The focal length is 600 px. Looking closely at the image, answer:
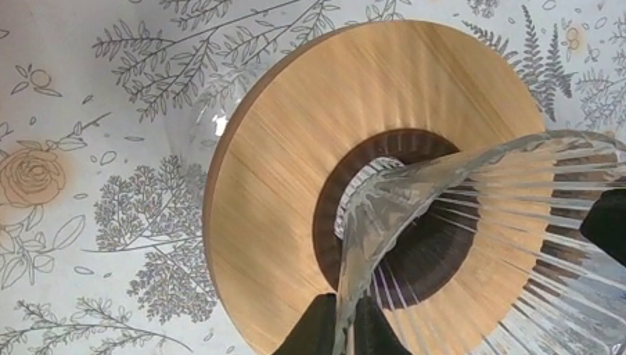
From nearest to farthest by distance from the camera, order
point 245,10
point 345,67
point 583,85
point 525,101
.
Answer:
1. point 345,67
2. point 525,101
3. point 245,10
4. point 583,85

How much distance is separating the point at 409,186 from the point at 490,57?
0.165ft

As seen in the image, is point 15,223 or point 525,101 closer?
point 525,101

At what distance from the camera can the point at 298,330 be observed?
11.3cm

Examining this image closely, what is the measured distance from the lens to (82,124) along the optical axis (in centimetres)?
28.2

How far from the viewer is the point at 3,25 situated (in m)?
0.263

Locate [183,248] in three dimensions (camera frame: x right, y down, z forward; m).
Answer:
(-0.066, 0.037, 0.310)

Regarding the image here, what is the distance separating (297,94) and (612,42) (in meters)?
0.308

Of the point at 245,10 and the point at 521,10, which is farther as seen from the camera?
the point at 521,10

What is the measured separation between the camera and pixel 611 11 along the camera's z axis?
0.379 m

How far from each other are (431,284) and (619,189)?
0.227 ft

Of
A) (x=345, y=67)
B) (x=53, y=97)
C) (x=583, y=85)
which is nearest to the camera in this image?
(x=345, y=67)

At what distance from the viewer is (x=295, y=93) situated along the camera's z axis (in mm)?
163

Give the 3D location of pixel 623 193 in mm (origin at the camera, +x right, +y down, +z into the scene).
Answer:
(78, 4, 144)

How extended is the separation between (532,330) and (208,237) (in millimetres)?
109

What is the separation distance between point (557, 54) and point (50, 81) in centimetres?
28.8

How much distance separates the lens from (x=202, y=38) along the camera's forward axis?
0.293m

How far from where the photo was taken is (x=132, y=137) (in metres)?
0.291

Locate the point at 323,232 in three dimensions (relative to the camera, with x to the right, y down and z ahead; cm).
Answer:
(0.3, 1.6, 17.4)

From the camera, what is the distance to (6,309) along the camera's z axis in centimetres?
28.6

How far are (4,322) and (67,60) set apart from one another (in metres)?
0.126

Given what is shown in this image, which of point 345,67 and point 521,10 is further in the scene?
point 521,10

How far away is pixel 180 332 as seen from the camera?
31.9 cm
